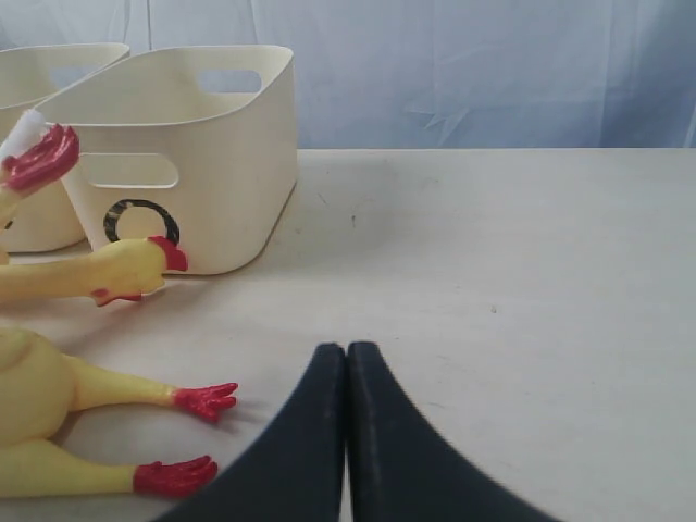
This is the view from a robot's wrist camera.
Prompt: Relative to the camera, is the spot at [651, 315] nearer than the spot at [604, 98]?
Response: yep

Prompt: Is the spot at [418, 463] out past 3 centimeters from the camera?
Response: yep

Prompt: Is the spot at [646, 367] nearer to the point the photo was taken from than the spot at [457, 286]?
Response: yep

Prompt: Depth estimate for the spot at [486, 29], please. Answer in a sentence.
Response: From the viewpoint of this photo, the spot at [486, 29] is 70.6 centimeters away.

Prompt: The spot at [231, 216] — depth? Answer in a sentence.
Response: Relative to the camera, the spot at [231, 216] sits at a depth of 43.6 centimeters.

Prompt: distance the spot at [604, 98] and the spot at [486, 29]
Answer in a sentence.
Response: In the real scene, the spot at [604, 98] and the spot at [486, 29] are separated by 18.1 centimeters, point to point.

